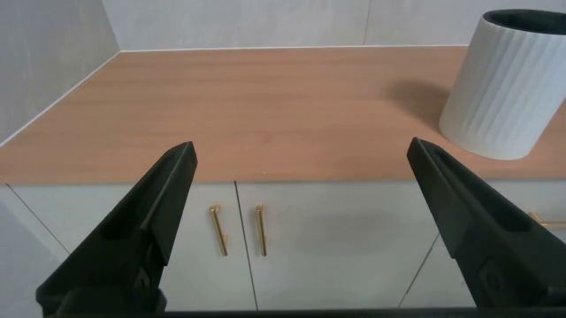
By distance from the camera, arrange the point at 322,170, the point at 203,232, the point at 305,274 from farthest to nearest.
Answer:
the point at 305,274, the point at 203,232, the point at 322,170

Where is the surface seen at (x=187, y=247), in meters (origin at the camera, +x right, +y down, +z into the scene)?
(-0.207, 0.187, 0.629)

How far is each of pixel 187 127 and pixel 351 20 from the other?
0.634m

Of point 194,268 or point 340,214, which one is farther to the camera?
point 194,268

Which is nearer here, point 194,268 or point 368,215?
point 368,215

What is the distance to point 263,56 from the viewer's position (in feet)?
2.869

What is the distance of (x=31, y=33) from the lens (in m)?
0.601

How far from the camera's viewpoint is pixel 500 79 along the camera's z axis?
0.419m

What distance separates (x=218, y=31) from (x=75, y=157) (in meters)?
0.596

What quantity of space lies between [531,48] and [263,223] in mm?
496

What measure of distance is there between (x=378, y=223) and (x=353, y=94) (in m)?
0.301

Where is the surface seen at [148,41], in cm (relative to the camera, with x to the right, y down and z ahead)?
(-42.8, -38.8, 91.1)

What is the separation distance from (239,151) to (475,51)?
40.6 centimetres

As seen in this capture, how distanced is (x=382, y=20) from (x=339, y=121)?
20.08 inches

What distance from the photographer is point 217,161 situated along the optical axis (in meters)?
0.478

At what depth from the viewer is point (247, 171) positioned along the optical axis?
0.459 m

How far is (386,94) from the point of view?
67.8 centimetres

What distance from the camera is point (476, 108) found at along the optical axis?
1.515 feet

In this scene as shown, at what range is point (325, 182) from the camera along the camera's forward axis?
1.587ft

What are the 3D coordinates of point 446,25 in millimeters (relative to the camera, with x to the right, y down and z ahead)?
(514, -432, 896)

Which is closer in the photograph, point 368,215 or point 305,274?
point 368,215

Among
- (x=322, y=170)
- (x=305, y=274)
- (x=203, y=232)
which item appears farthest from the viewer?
(x=305, y=274)

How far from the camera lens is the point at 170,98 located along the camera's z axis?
65.4 centimetres
